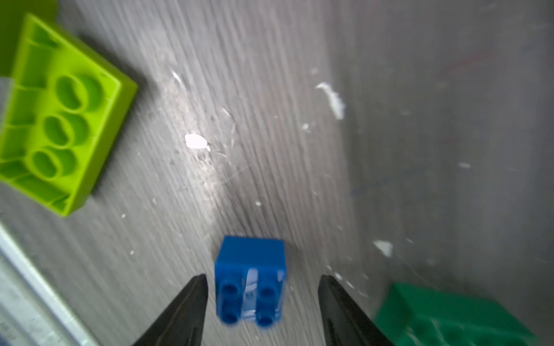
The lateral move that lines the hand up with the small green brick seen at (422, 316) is 7 cm to the right.
